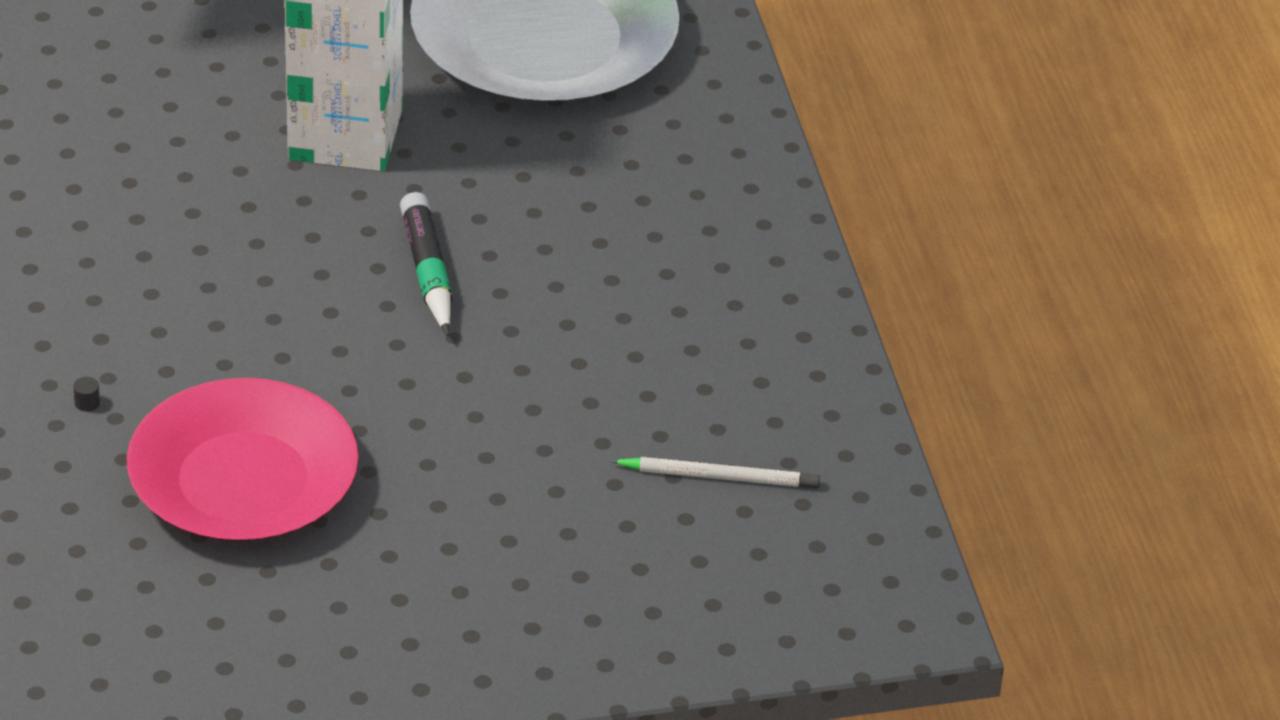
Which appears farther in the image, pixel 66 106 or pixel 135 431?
pixel 66 106

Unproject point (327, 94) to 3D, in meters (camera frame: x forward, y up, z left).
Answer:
(2.830, 0.176, 0.207)

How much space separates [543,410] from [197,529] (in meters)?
0.25

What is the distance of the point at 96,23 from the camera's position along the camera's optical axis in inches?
117.02

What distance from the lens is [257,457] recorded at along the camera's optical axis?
266.0 cm

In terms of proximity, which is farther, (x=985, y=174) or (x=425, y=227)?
(x=985, y=174)

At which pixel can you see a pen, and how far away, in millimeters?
(722,472), 2662 millimeters

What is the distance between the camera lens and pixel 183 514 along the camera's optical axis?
8.559 ft

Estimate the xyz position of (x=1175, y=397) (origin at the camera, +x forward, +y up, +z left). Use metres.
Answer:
(3.691, -0.032, -0.463)

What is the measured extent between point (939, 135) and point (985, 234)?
14.1cm

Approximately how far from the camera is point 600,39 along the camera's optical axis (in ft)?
9.76

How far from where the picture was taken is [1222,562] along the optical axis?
3.55 meters

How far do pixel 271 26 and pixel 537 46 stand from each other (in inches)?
7.35

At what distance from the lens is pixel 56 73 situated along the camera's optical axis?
2931 mm

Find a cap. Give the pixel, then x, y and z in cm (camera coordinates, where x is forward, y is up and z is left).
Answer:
(86, 394), at (267.9, -2.2, 34.7)

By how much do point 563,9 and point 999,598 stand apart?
0.76 meters

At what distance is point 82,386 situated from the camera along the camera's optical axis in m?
2.68

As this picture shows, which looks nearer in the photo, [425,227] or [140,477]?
[140,477]

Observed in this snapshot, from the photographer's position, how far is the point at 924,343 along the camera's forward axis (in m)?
3.73
